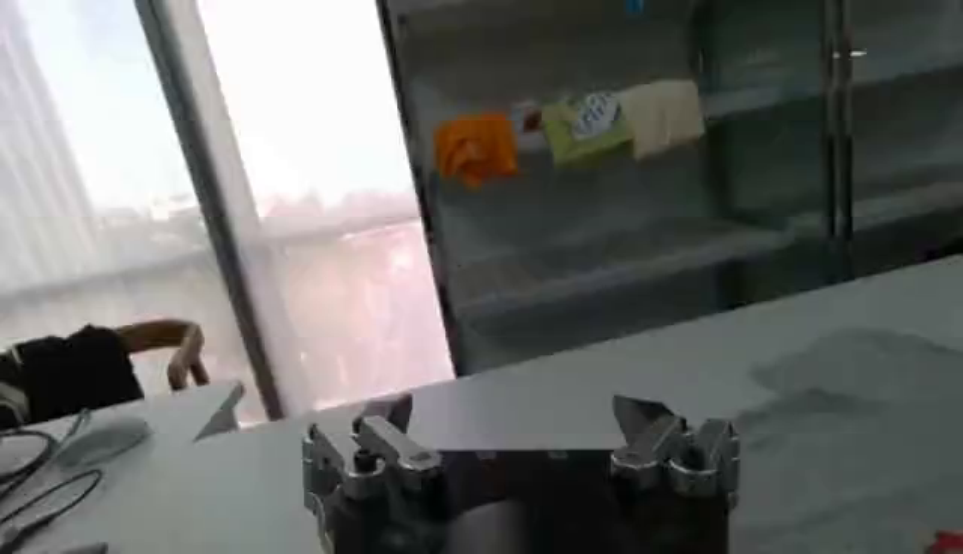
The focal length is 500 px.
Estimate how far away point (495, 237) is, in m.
1.561
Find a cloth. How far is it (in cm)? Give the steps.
Pixel: (659, 104)
Edge pixels: (654, 82), (672, 146)
Size in pixels = √((672 - 654)² + (146 - 82)²) = 66 px
True size ≈ 15.5 cm
Depth = focal length × true size / size in pixels = 500 × 15.5 / 66 = 117.4 cm
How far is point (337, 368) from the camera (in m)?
1.827
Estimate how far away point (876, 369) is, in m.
0.487
